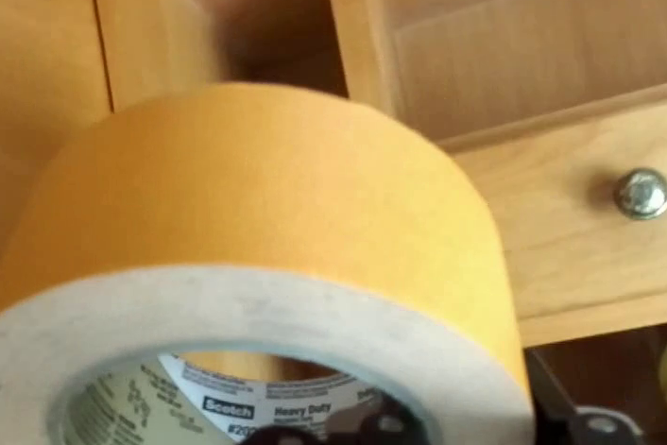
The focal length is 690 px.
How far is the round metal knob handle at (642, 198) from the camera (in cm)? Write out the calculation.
Actual size ~ 2.1 cm
Edge pixels: (642, 167), (642, 220)
Size in pixels = 220 - 167 = 53 px
Distance from the camera = focal length * actual size / size in pixels = 690 * 2.1 / 53 = 27.3 cm
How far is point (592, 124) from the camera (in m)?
0.296
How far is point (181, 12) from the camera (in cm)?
38.6
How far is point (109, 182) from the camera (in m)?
0.120
